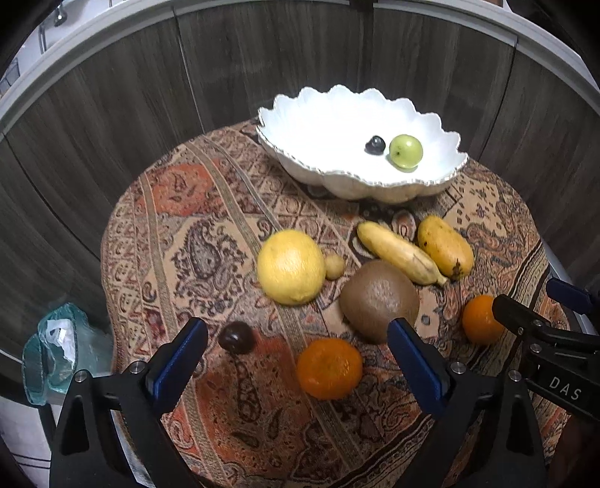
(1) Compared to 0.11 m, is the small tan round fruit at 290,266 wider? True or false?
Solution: false
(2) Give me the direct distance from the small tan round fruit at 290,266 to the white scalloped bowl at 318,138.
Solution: Just about 0.251 m.
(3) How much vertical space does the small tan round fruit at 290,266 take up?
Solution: It stands 0.048 m high.
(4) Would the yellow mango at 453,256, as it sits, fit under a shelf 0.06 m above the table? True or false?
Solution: true
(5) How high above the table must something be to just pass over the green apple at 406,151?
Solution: Its top is 0.051 m up.
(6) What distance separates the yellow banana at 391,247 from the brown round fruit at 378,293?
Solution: Estimated: 0.066 m.
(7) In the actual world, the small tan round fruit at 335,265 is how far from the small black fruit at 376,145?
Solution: Around 0.204 m, point to point.
